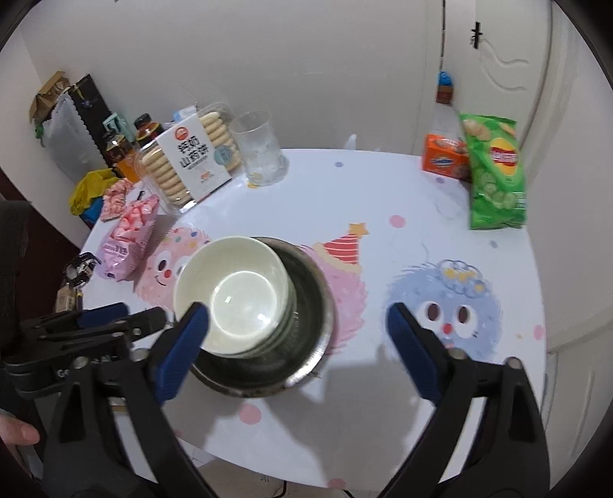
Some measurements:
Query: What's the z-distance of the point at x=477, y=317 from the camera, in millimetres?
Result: About 226 millimetres
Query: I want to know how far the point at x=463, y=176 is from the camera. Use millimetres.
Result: About 333 millimetres
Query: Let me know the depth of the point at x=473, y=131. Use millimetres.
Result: About 250 millimetres
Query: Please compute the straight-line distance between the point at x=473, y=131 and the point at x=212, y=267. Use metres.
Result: About 0.404 metres
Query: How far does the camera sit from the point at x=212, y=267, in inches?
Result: About 9.4 inches
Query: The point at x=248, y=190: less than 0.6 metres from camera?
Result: Yes
